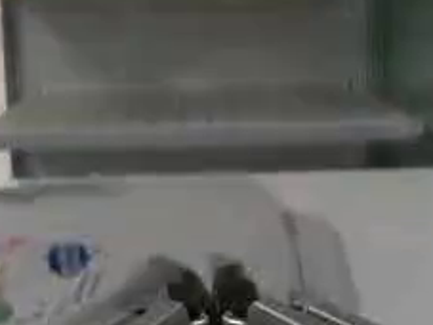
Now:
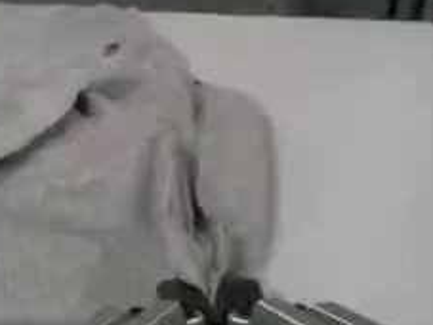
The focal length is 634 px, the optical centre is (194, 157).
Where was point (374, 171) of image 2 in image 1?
[413, 270]
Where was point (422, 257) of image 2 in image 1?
out of view
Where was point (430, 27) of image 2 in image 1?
out of view
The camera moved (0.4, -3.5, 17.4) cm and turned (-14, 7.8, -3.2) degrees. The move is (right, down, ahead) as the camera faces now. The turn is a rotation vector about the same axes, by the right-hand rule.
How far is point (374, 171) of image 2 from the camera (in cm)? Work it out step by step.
In image 1: (413, 270)
Lens distortion: small
With the camera's turn undone = (413, 270) rotated by (14, -7.8, 3.2) degrees = (315, 122)
Shift in x = 315 - 374 = -59 px
Pixels from centre = 315 - 194 = 121 px
Depth = (focal length * move right - pixels from centre * move ahead) / shift = (634 * 0.4 - 121 * 17.4) / (-59) = (253.6 - 2105.4) / (-59) = -1851.8 / (-59) = 31.4 cm
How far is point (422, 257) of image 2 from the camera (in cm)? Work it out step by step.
In image 1: out of view, so can't triangulate
Depth by eye ≈ 26.1 cm
